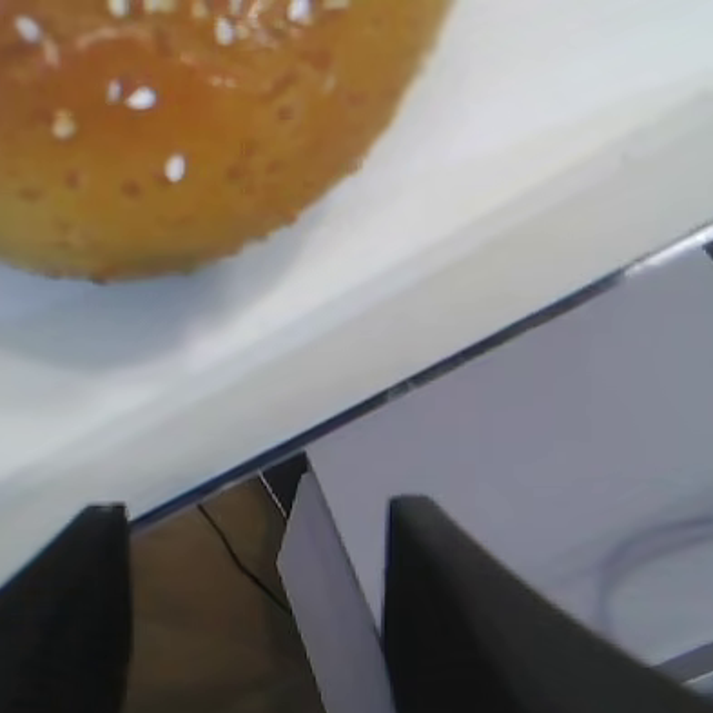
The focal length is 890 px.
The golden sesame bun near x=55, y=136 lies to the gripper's left.
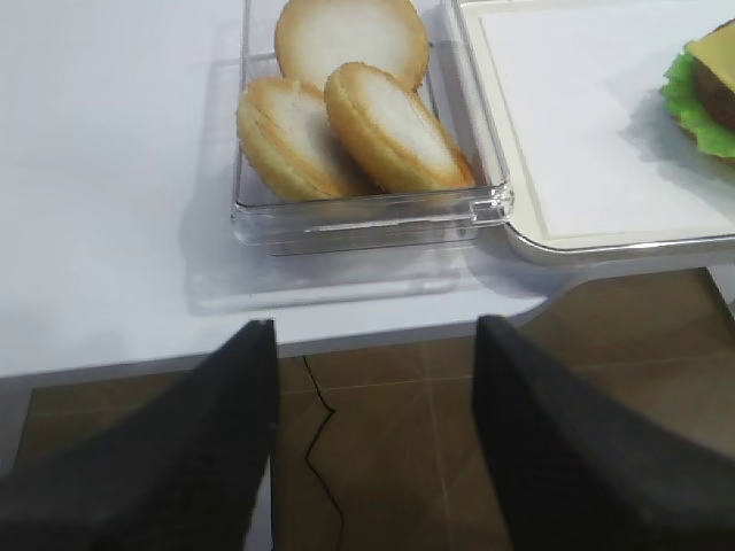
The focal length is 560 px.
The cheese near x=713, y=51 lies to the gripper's right.
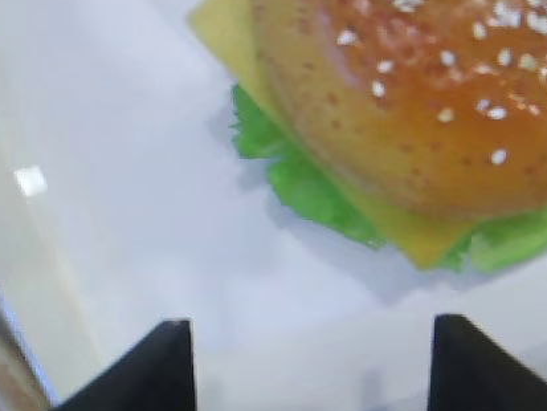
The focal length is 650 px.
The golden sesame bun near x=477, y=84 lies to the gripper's right.
